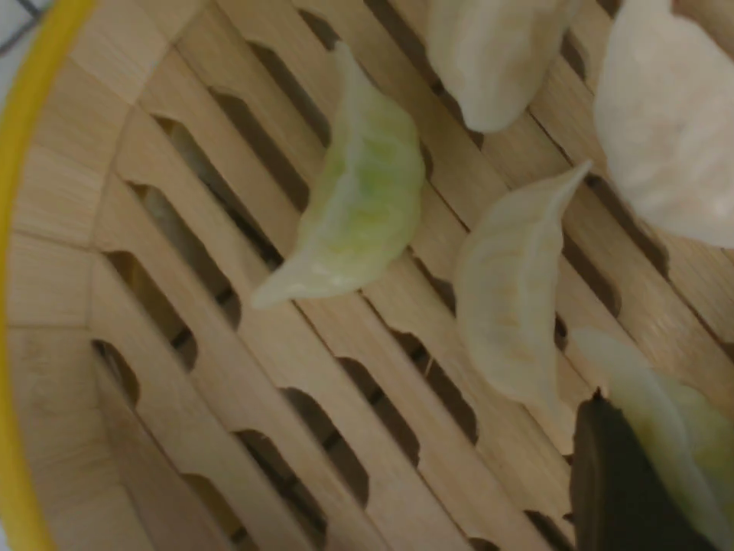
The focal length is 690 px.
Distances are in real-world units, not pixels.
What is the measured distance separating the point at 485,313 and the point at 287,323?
0.045 m

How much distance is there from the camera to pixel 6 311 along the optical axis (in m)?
0.130

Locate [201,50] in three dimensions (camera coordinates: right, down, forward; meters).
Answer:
(-0.039, -0.053, 0.167)

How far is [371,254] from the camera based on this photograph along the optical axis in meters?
0.147

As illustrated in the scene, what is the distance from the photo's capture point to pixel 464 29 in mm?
146

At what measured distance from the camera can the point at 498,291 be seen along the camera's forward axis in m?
0.147

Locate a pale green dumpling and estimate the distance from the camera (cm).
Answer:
(677, 451), 10.4 cm

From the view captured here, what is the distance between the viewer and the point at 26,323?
136 millimetres

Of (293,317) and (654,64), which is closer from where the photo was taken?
(654,64)

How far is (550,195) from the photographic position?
0.150 metres

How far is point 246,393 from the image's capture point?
0.525 feet

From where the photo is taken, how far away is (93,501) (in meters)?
0.142

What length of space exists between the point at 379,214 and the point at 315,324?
32 millimetres

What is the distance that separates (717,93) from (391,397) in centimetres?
9.4

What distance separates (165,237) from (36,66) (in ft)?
0.152

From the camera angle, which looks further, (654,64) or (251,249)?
(251,249)

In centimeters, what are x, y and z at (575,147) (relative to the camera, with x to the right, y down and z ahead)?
(4.8, -3.0, 15.9)
